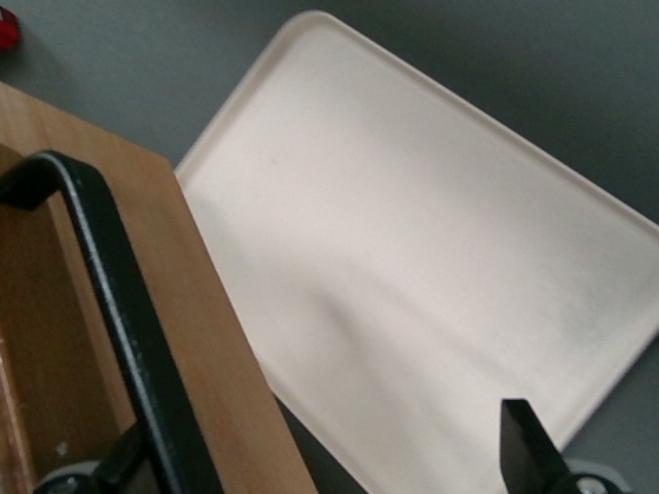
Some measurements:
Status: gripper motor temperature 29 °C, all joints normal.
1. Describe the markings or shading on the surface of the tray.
The tray is mostly plain, with soft grey shadows across its lower part.
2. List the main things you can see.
White tray, wooden furniture piece, black handle, small red object, gripper tips
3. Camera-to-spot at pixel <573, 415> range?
Approximately 0.351m.
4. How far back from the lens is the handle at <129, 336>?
The camera is 0.134m from the handle at <129, 336>.
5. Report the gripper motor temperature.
29 °C
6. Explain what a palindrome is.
A palindrome is a word or phrase that reads the same forwards and backwards, such as "level".
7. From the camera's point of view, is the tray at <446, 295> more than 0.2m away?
Yes.
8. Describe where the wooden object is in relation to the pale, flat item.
The wooden object is next to the white tray, to its left in the view.
